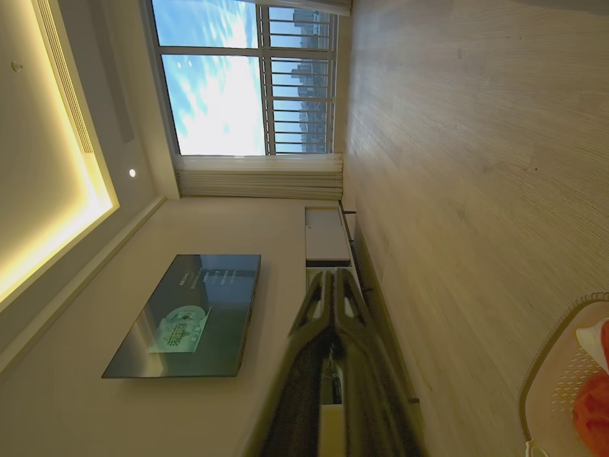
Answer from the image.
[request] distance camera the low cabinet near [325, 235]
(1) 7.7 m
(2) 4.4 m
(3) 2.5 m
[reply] (3) 2.5 m
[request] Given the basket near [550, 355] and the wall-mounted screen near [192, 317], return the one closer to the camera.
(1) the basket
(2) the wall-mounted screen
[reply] (1) the basket
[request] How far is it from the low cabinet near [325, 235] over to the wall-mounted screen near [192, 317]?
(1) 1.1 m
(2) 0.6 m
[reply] (1) 1.1 m
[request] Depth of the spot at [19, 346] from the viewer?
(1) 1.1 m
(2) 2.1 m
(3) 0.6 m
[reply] (2) 2.1 m
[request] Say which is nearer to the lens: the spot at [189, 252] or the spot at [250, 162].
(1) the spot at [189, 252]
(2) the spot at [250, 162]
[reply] (1) the spot at [189, 252]
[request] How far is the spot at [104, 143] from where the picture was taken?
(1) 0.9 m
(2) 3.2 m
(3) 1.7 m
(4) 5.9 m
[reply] (2) 3.2 m
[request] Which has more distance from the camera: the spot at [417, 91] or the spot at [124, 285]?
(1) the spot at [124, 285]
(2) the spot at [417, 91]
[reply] (1) the spot at [124, 285]
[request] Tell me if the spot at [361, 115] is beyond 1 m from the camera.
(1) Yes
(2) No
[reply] (1) Yes
